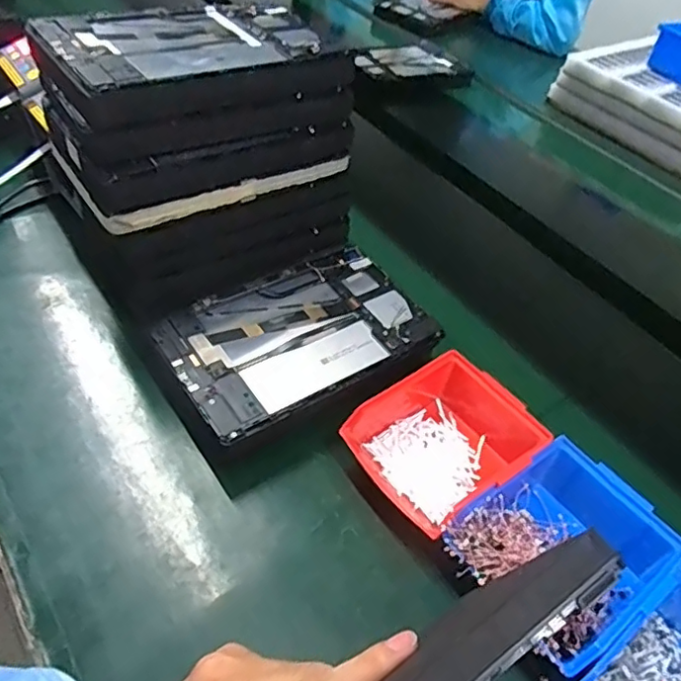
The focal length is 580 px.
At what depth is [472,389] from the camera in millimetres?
589

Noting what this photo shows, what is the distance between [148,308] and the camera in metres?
0.572

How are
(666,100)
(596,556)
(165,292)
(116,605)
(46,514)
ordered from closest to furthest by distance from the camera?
(596,556)
(116,605)
(46,514)
(165,292)
(666,100)

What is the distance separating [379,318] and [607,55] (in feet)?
2.846

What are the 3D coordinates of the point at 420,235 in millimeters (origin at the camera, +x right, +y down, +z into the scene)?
(139, -182, 1020)

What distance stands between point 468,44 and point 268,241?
1.008 meters

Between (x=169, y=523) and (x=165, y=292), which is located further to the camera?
(x=165, y=292)

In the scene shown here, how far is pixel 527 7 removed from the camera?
1300 mm

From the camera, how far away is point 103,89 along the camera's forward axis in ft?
1.404

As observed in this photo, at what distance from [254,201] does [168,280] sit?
0.112 m

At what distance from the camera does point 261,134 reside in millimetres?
514

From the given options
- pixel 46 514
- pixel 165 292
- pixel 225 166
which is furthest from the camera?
pixel 165 292

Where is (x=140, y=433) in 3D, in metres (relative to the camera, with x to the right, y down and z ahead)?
(-0.176, 0.082, 0.514)

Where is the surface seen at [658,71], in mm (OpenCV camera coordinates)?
(575, -485, 1058)

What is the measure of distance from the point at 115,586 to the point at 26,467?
0.438ft

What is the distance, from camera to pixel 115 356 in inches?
22.39

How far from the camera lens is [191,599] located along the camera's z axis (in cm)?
42.2

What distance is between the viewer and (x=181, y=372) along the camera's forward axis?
49.5 cm

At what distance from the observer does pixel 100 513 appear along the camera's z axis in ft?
1.510

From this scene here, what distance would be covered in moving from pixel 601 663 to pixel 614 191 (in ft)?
3.158

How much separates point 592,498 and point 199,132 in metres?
0.448

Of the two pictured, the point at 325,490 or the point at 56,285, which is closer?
the point at 325,490

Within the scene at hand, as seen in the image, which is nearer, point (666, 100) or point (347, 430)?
point (347, 430)
